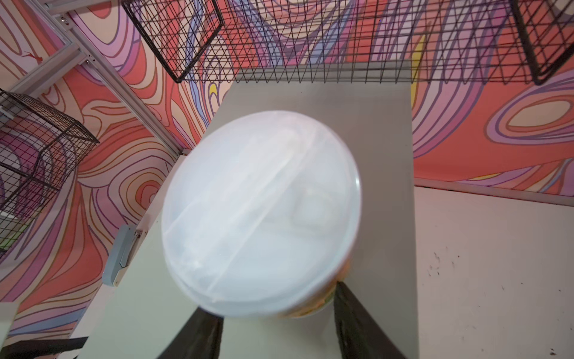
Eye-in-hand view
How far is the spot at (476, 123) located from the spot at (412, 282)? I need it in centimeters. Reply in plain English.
roughly 42.6 cm
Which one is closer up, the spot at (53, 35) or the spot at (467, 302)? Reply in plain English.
The spot at (467, 302) is nearer the lens.
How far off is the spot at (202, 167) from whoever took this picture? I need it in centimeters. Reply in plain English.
About 7.7 cm.
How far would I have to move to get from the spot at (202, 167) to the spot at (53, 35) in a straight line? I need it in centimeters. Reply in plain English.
roughly 70.2 cm
